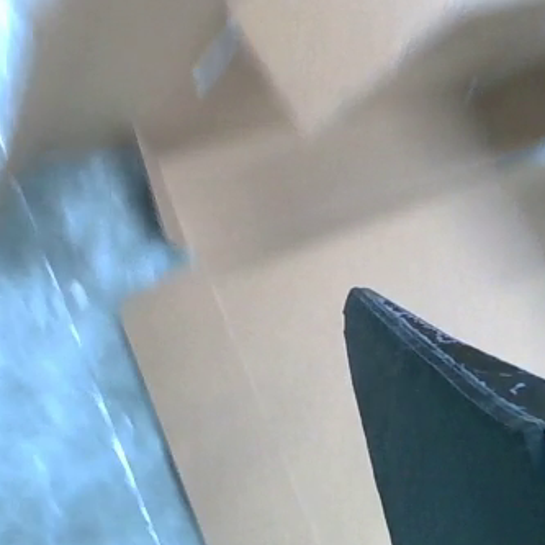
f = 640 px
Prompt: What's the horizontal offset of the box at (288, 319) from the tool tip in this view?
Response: Right by 57mm

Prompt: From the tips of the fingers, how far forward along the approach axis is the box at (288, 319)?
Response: Around 92mm

